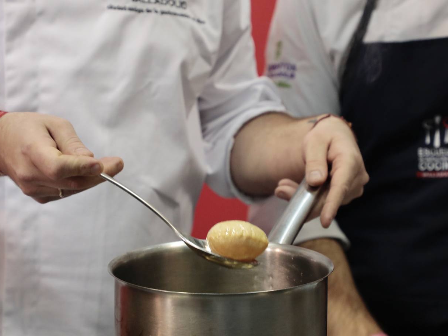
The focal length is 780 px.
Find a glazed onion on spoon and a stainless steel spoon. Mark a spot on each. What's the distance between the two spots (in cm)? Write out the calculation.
Glazed onion on spoon: pixel (237, 240), depth ≈ 66.2 cm
Stainless steel spoon: pixel (186, 238), depth ≈ 66.7 cm
Gap across the image ≈ 4.3 cm
Depth gap = 66.7 - 66.2 = 0.5 cm
Total distance = √(gap across the image² + depth gap²) = √(4.3² + 0.5²) = 4.3 cm
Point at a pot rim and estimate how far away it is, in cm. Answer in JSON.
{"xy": [181, 244], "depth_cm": 68.7}
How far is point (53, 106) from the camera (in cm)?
84.4
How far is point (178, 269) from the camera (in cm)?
69.5
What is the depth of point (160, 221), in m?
0.933
